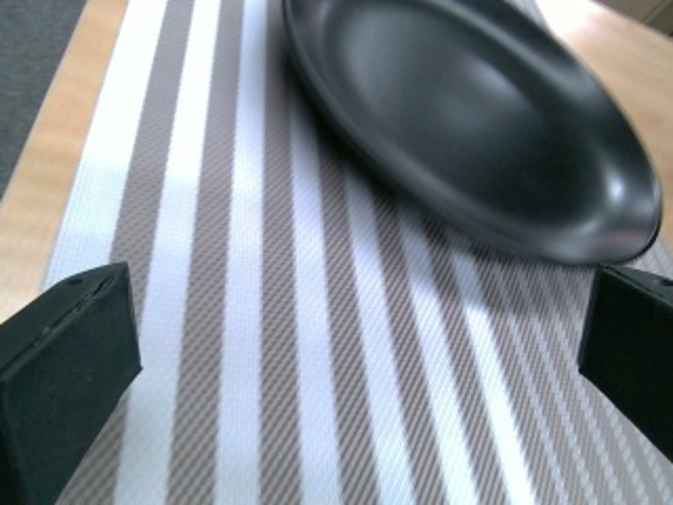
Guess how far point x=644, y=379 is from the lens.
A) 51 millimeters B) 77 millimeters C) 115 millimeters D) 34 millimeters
B
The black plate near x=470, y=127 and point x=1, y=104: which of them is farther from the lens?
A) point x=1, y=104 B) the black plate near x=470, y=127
A
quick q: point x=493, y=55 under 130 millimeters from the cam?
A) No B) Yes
A
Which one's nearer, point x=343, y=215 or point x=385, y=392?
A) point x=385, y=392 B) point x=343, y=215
A
